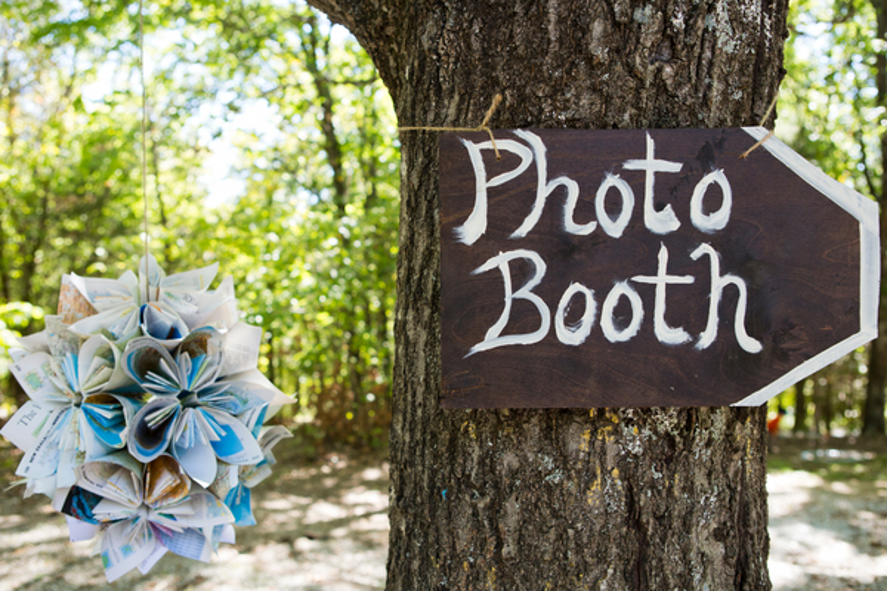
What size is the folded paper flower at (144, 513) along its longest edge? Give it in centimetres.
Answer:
About 16.0 centimetres
